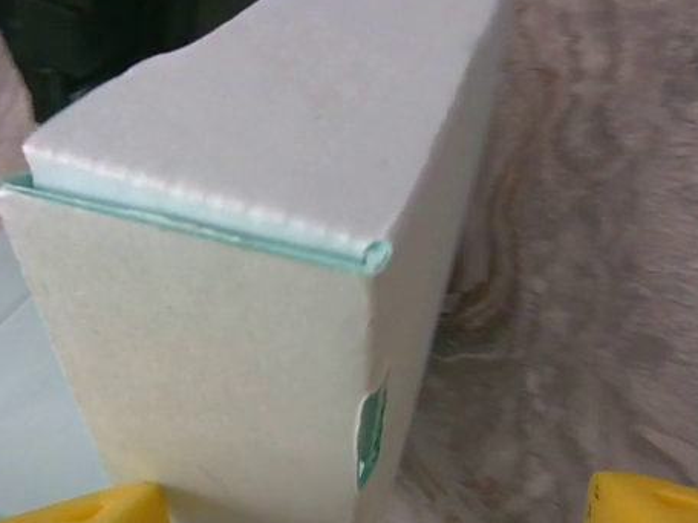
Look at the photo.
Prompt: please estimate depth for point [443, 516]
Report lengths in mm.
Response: 174 mm

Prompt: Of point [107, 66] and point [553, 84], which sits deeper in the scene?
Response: point [553, 84]

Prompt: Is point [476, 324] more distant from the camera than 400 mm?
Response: no

